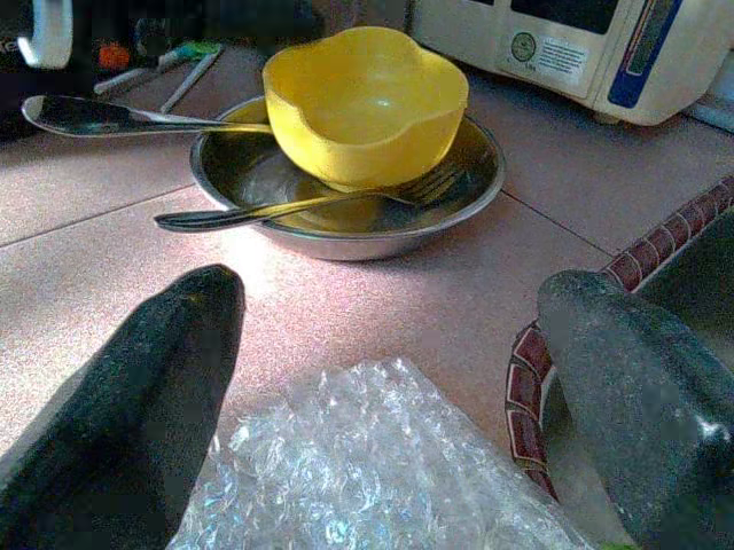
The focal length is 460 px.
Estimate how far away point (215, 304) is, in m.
0.081
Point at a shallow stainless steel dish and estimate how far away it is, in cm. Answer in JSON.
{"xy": [243, 171], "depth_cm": 26.3}
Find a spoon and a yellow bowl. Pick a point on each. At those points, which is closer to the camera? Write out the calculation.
Spoon: pixel (75, 117), depth ≈ 23.1 cm
Yellow bowl: pixel (365, 105), depth ≈ 28.1 cm
Depths: 23.1 < 28.1
Closer to the camera: spoon
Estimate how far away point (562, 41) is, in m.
0.298
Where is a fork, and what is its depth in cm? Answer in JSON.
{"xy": [421, 191], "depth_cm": 25.8}
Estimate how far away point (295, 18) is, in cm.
25.0
